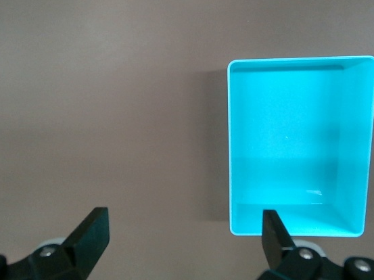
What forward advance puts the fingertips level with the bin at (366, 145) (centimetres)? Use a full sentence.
Looking down the gripper's axis, the fingertips are behind the bin at (366, 145) by 29.5 cm.

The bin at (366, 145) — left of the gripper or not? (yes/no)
No.

